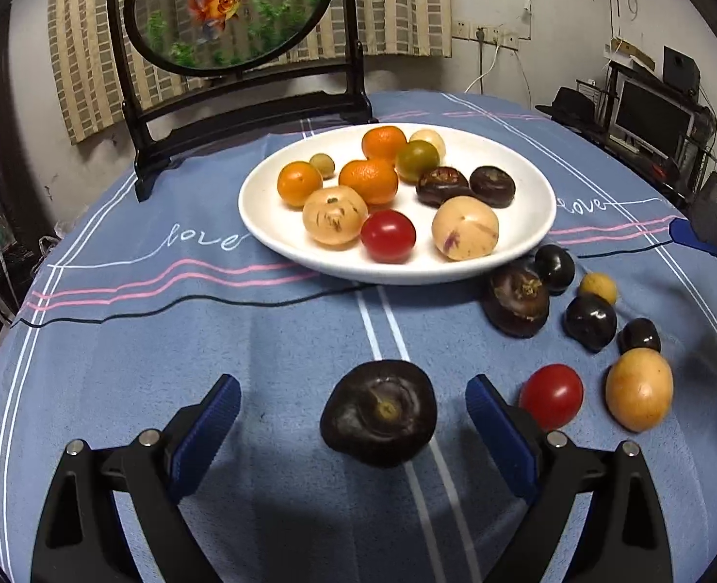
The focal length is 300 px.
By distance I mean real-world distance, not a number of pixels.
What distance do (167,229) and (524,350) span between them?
29.9 centimetres

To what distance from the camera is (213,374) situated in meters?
0.134

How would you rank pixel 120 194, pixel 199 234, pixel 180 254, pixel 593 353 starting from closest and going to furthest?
pixel 593 353 → pixel 180 254 → pixel 199 234 → pixel 120 194

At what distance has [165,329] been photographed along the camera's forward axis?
15.4 cm

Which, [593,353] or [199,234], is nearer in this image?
[593,353]

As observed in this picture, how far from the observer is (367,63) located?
84.9 cm

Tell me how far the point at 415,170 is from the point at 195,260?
189mm

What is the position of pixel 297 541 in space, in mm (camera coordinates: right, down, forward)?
(-23, 97, 83)

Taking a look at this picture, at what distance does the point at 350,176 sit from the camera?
206 mm

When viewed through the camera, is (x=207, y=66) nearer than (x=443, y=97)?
Yes

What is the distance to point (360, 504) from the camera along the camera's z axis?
0.314 ft

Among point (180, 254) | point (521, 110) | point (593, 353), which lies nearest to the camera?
point (593, 353)

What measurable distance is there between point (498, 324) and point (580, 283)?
78 mm

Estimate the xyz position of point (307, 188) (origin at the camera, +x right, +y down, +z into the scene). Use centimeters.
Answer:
(-4.0, -8.1, 22.2)

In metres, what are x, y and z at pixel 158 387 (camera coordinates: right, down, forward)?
(-0.108, 0.052, 0.129)

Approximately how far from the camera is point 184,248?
194 mm

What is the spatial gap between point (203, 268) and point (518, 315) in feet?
0.638

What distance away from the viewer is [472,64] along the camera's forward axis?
2.882 ft

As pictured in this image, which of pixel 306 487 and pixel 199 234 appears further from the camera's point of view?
pixel 199 234

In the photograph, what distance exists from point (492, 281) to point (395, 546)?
138 mm

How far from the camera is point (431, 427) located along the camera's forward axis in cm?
9.7

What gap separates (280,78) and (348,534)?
48.6 cm

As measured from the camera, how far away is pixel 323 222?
18.2 cm
